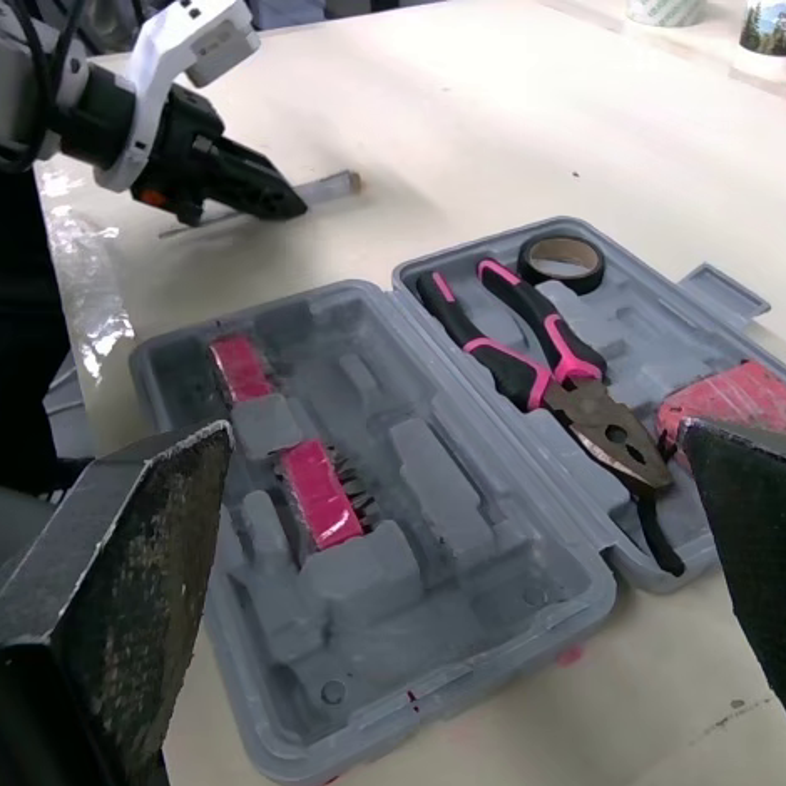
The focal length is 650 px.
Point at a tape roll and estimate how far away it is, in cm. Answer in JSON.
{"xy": [569, 260], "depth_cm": 33.4}
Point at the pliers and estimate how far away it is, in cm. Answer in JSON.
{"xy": [569, 388], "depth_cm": 27.0}
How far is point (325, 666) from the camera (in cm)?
19.4
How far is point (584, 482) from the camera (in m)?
0.233
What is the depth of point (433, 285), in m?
0.314
